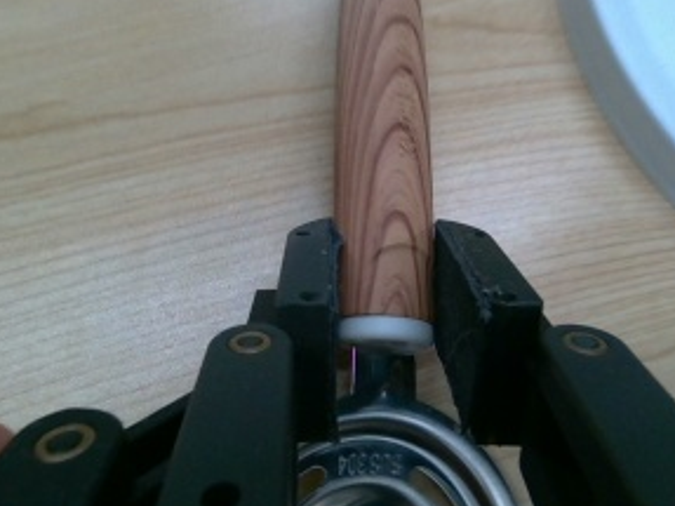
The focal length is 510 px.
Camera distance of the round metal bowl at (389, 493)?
3.3in
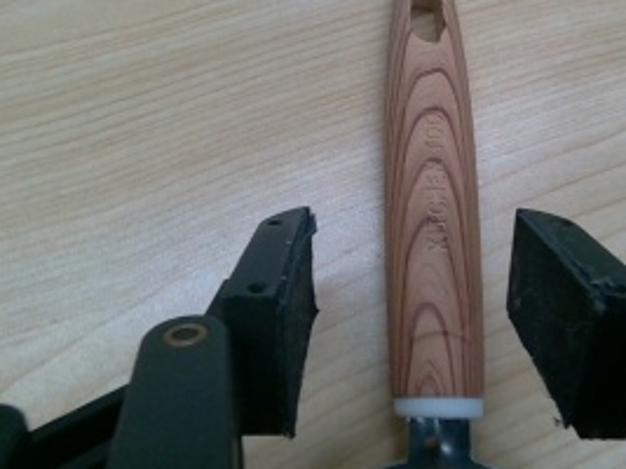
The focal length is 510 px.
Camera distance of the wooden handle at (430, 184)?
4.7in
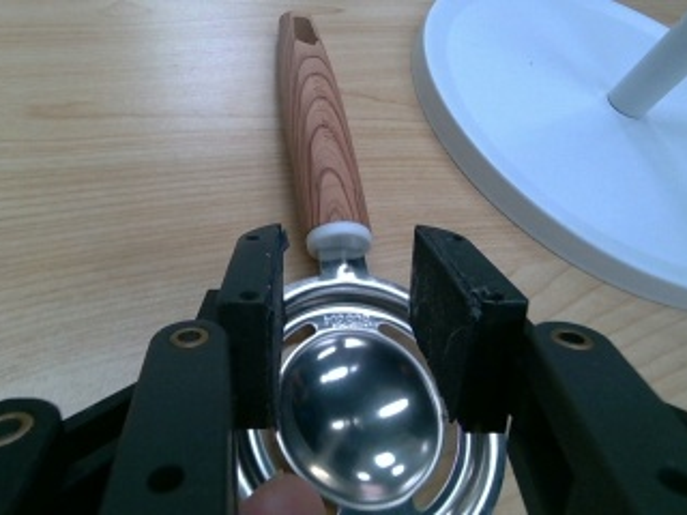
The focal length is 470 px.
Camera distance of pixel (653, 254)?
7.2in
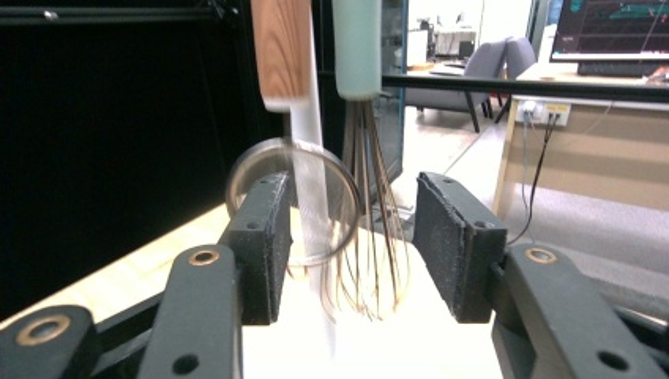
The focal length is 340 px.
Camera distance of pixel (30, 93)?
35.1in
